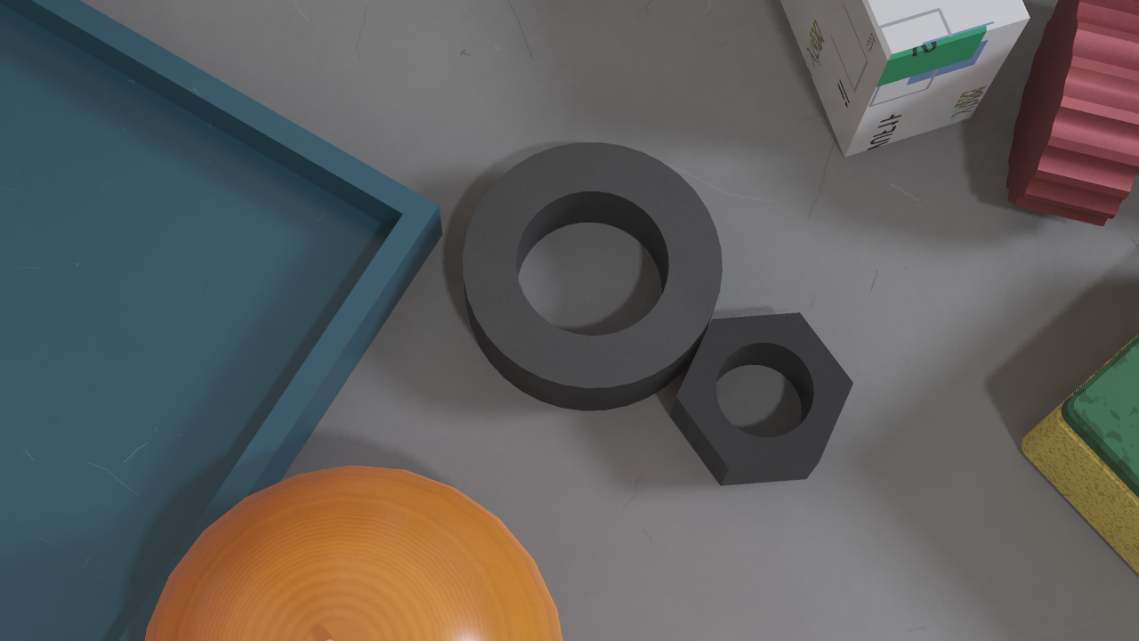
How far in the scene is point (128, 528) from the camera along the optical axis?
14.49 inches

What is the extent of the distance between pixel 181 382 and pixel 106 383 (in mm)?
16

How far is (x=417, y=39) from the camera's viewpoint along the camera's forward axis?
406 millimetres

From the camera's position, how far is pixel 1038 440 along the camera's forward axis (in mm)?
367

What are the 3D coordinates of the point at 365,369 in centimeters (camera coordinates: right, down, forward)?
(-4.4, 1.0, 38.2)

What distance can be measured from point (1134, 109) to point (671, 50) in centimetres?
10.5

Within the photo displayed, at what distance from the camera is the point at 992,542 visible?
375 mm

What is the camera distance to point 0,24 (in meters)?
0.401

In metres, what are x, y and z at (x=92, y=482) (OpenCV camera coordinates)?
(-0.100, 0.034, 0.371)

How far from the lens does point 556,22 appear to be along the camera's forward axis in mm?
408

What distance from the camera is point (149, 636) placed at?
1.029 feet

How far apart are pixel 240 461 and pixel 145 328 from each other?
0.043m

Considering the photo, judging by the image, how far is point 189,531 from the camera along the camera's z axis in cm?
36.8

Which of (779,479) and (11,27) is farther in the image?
(11,27)

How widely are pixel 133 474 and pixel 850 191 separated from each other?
0.551ft

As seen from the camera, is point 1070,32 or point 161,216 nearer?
point 1070,32
